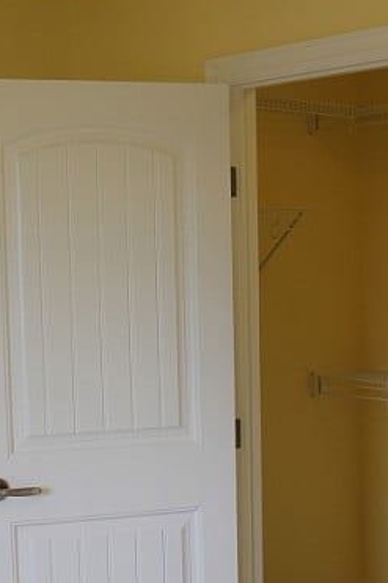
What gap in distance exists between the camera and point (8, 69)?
3678 mm

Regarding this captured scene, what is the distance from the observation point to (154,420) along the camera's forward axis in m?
3.13

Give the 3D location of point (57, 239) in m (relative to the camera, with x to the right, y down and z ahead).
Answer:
(-0.38, -0.14, 3.08)

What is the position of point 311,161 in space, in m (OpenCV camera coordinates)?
(0.48, -0.53, 4.50)

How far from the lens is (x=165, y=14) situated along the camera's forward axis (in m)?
3.43

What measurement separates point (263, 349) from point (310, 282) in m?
0.38

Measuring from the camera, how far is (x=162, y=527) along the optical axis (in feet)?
10.3

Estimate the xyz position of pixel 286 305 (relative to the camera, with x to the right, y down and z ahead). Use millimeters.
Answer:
(377, 58, 4420)

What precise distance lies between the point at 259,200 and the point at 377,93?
73cm

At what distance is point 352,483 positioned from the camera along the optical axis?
466 cm

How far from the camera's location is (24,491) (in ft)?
9.98

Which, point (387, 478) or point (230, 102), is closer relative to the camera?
point (230, 102)

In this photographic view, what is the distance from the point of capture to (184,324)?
10.3ft

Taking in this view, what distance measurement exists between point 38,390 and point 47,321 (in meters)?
0.20

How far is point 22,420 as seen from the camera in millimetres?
3055

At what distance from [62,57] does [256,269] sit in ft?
3.55

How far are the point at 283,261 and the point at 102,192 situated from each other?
1453mm

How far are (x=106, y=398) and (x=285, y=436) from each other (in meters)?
1.48

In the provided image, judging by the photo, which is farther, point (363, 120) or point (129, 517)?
point (363, 120)

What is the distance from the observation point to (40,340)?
3059mm

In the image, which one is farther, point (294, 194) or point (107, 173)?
point (294, 194)
